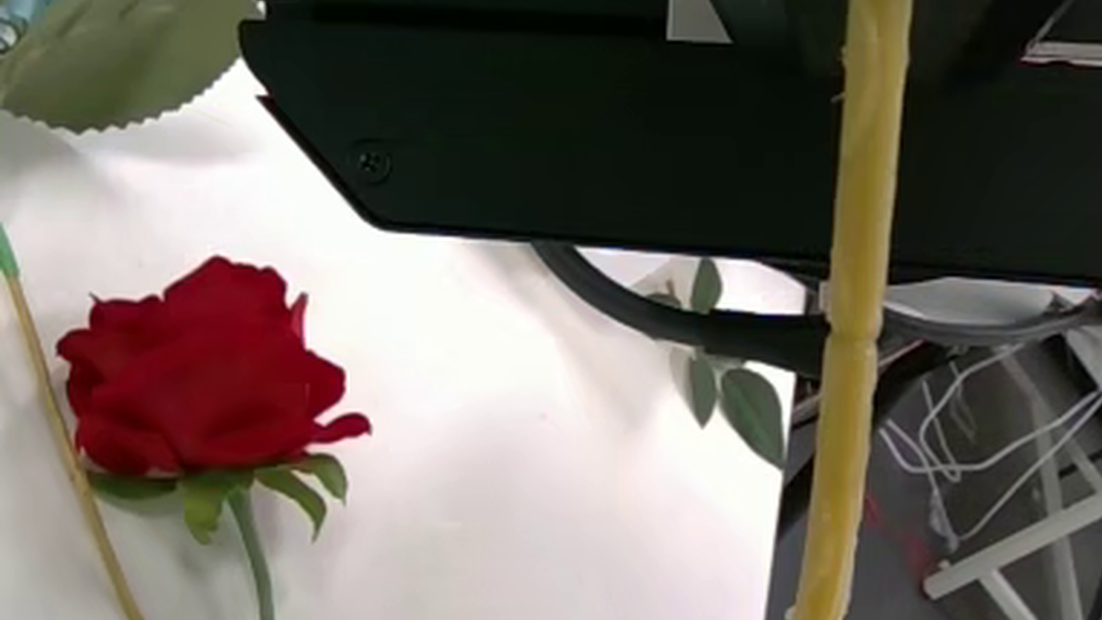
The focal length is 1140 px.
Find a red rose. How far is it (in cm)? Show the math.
Position in the image: (223, 367)
Edge pixels: (80, 419), (303, 341)
Apparent size = √((303 − 80)² + (419 − 341)²) = 236 px
True size ≈ 6.7 cm
Distance from the camera = focal length × true size ÷ apparent size = 1140 × 6.7 ÷ 236 = 32.4 cm
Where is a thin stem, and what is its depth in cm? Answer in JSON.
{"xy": [79, 483], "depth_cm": 33.3}
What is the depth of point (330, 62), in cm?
10.6
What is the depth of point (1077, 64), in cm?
9.6
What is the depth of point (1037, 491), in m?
3.561
